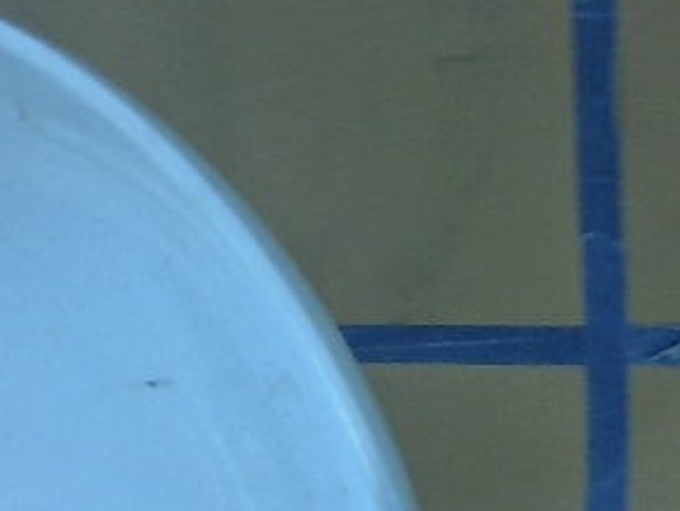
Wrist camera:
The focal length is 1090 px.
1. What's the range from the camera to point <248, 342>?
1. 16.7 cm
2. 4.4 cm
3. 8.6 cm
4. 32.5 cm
1. 16.7 cm
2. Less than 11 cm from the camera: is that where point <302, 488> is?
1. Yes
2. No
2. No
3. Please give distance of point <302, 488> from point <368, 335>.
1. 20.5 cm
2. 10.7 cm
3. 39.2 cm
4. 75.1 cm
2. 10.7 cm
